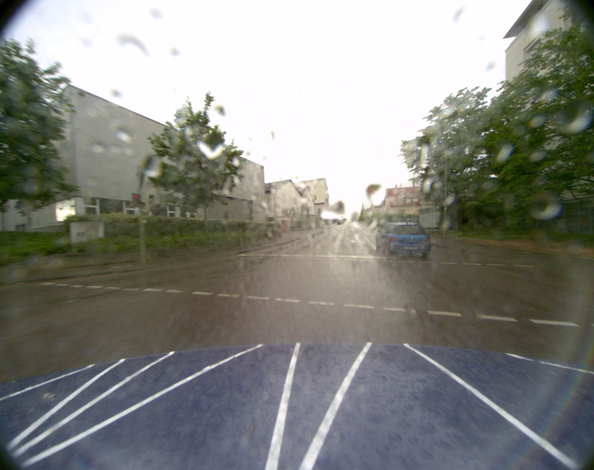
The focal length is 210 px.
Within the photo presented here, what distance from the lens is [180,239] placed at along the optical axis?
11714 mm

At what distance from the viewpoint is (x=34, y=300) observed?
5.36 m

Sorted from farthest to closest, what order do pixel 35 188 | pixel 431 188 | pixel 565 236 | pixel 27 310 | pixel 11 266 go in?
1. pixel 431 188
2. pixel 565 236
3. pixel 35 188
4. pixel 11 266
5. pixel 27 310

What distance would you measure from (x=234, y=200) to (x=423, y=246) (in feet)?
86.0

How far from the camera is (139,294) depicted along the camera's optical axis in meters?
5.52

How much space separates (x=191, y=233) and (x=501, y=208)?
25087mm

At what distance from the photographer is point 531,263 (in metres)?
7.43

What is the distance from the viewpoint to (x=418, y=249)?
7.55 meters

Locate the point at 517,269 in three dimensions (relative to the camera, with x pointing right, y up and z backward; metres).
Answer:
(7.35, -1.13, -6.93)

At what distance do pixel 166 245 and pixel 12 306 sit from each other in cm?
621

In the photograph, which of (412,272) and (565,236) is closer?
(412,272)

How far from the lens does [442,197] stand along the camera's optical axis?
15.0 meters

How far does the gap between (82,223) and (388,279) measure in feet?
56.4

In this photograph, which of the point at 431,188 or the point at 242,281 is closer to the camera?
the point at 242,281

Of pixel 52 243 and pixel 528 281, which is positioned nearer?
pixel 528 281

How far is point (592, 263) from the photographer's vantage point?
6841mm

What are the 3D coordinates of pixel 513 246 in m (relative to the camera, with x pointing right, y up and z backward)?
(9.91, -0.52, -9.53)

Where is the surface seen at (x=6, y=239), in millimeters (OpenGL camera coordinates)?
(-14293, -255, -10462)

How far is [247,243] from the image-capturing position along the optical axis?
14910mm

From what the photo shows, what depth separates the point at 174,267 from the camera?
915 centimetres

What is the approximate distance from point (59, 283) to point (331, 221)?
241 ft

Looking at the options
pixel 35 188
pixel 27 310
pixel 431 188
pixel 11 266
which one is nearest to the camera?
pixel 27 310

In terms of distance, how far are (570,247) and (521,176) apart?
353 cm
